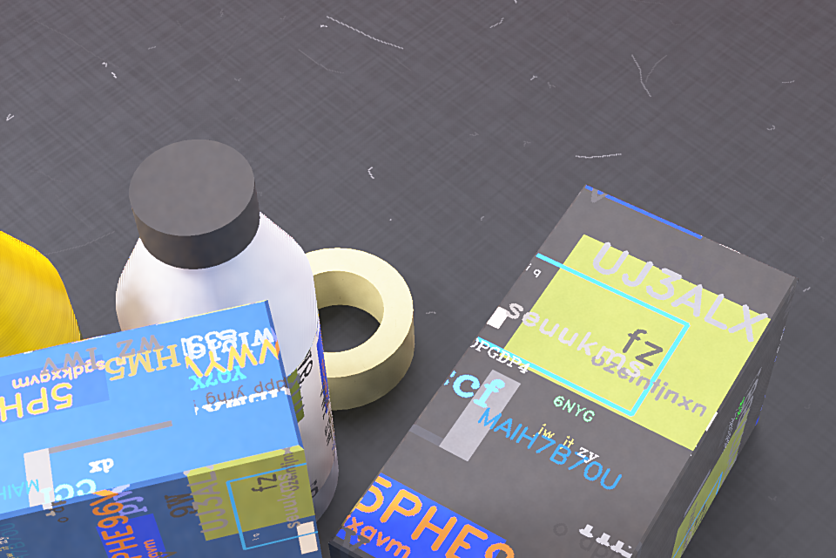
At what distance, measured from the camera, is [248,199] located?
370 millimetres

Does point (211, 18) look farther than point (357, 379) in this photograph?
Yes

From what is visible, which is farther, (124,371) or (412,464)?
(412,464)

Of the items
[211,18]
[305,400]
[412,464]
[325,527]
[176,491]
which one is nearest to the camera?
[176,491]

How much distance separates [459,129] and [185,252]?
0.706 ft

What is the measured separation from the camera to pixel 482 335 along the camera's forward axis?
0.419 m

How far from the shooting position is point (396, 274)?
0.504 m

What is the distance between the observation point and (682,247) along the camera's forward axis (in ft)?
1.428

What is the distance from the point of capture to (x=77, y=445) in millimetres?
295

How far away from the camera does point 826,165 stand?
0.552 meters

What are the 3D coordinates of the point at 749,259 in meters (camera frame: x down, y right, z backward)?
(-0.005, 0.092, -0.432)

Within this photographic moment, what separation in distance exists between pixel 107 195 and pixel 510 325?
0.633 feet

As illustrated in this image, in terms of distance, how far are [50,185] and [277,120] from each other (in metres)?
0.084

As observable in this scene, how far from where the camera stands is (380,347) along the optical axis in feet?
1.600

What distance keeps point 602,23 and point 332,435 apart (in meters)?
0.220

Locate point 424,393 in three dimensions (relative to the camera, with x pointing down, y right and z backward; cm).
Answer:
(3.7, 0.2, -50.0)

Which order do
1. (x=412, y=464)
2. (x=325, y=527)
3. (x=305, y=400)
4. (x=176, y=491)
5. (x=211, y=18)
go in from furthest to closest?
1. (x=211, y=18)
2. (x=325, y=527)
3. (x=305, y=400)
4. (x=412, y=464)
5. (x=176, y=491)

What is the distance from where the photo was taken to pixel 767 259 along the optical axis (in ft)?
1.732

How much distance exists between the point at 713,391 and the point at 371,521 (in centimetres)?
9.6

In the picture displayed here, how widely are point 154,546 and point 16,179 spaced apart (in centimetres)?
28.0

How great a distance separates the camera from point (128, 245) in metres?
0.539

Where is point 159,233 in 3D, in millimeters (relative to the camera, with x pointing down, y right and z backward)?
(-11, -60, -365)

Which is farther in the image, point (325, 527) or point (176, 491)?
point (325, 527)
